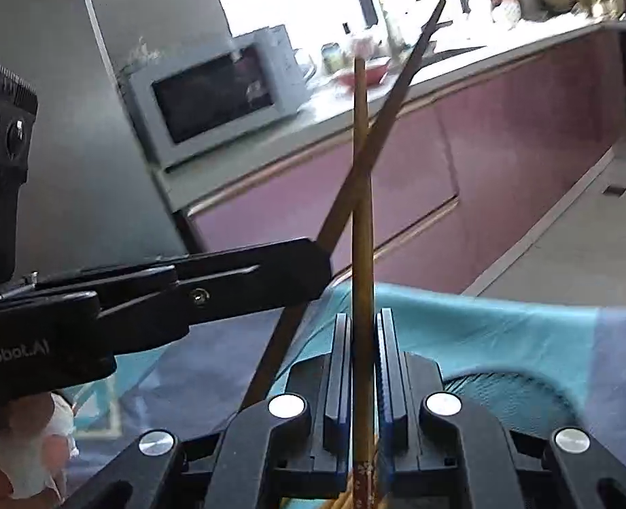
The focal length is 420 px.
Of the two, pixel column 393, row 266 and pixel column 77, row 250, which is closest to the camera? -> Pixel column 77, row 250
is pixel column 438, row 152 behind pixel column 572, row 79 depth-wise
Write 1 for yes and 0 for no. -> 0
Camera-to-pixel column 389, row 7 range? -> Roughly 143.3 centimeters
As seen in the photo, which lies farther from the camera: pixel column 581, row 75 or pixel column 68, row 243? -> Pixel column 581, row 75
